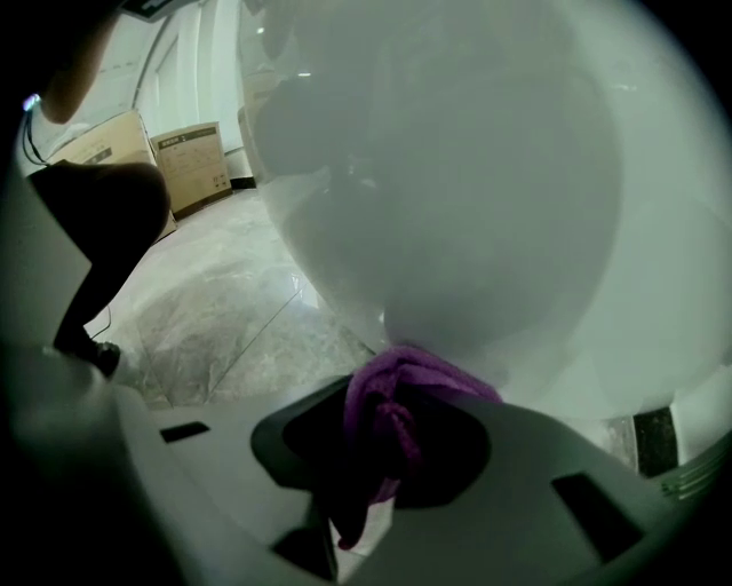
Query: At what distance from the camera does the spot at (260, 276) appear? [m] Digits only.
Result: 0.338
Query: Need the farther of the spot at (308, 359) and the spot at (255, 239) from the camera.
Result: spot at (255, 239)
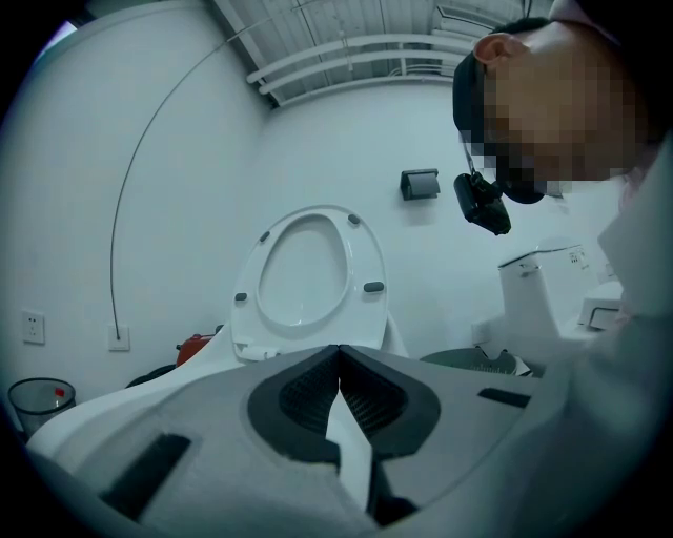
Query: At what distance from the camera does the spot at (256, 325) appear? [m] Digits only.
Result: 0.325
Query: Need the farther of the spot at (203, 309) and the spot at (346, 179) from the camera.
Result: spot at (346, 179)
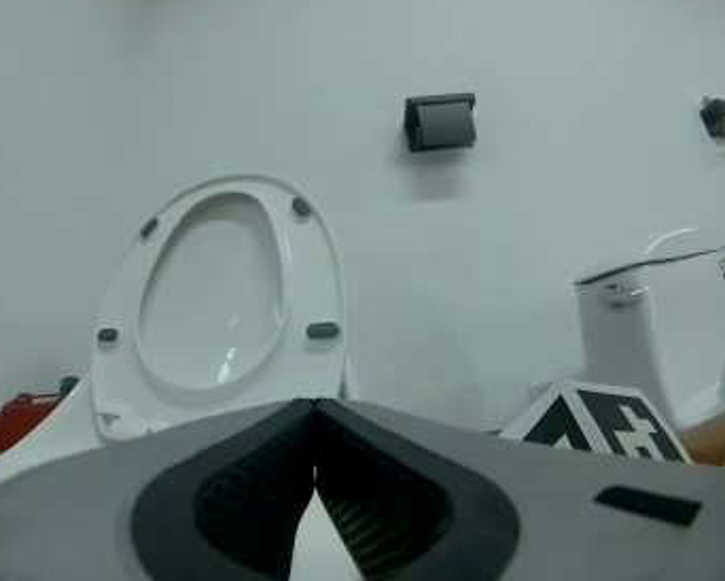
Query: At what distance from the camera does the spot at (509, 418) appear? [m] Digits only.
Result: 0.715
Query: Need the farther of the spot at (85, 378) and the spot at (348, 121) from the camera.
Result: spot at (348, 121)
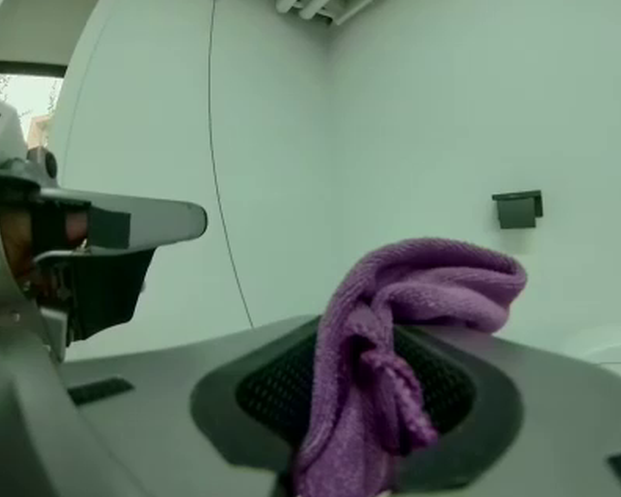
Query: At what distance from the camera does the purple cloth @ (388, 341) appear? [m] Digits only.
Result: 0.090
Query: Need the farther of the spot at (317, 232) and the spot at (421, 121) from the camera.
Result: spot at (317, 232)
